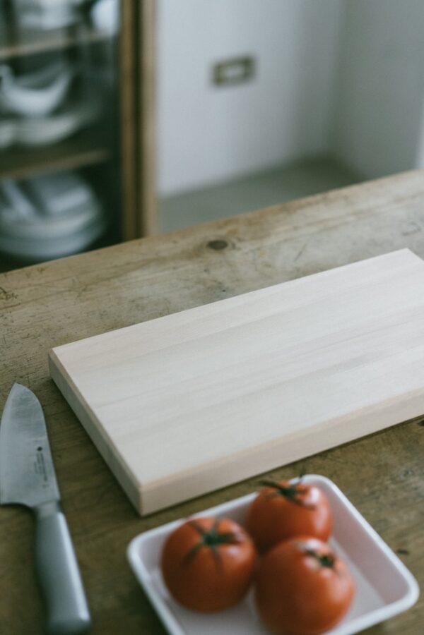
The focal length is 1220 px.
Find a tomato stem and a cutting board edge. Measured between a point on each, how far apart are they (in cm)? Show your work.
Tomato stem: at (210, 540), depth ≈ 93.2 cm
Cutting board edge: at (242, 295), depth ≈ 124.0 cm
Offset across the image ≈ 19.6 cm
Depth offset = 124.0 − 93.2 = 30.8 cm
Total distance = √(offset across the image² + depth offset²) = √(19.6² + 30.8²) = 36.5 cm
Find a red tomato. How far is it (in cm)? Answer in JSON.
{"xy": [208, 563], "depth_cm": 92.5}
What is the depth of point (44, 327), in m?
1.252
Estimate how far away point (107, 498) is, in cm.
107.8
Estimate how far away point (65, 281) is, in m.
1.320
